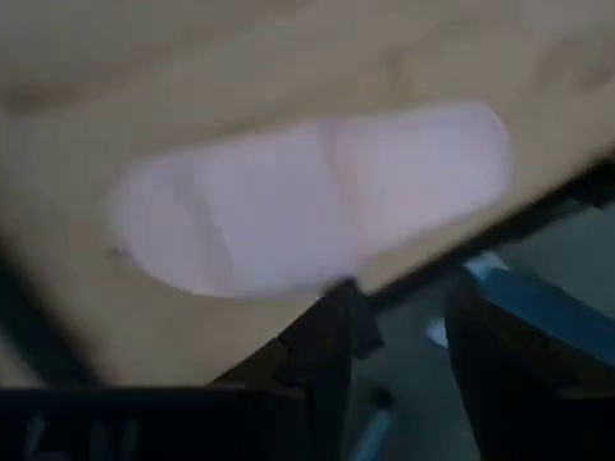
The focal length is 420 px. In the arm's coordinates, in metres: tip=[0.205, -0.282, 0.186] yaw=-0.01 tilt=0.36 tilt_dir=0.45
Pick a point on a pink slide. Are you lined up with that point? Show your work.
Pink slide: pixel (313, 199)
Where the gripper would land: (289, 213)
Error right in the image ≈ 0.016 m
Error up in the image ≈ 0.010 m
Image right, in the arm's axes = (cos(yaw), sin(yaw)) = (cos(-0.01), sin(-0.01)) = (1.000, -0.010)
Image up, in the arm's axes = (-sin(yaw), cos(yaw)) = (0.010, 1.000)
Move = error right * image right + error up * image up = 0.016 * (1.000, -0.010) + 0.010 * (0.010, 1.000) = (0.016, 0.010) m
Target = tip + move = (0.205, -0.282) + (0.016, 0.010) = (0.221, -0.272) m
Length of the move = sqrt(0.016^2 + 0.010^2) = 0.019 m
Lined up (within 0.02 m)? 0.019 < 0.02, so yes
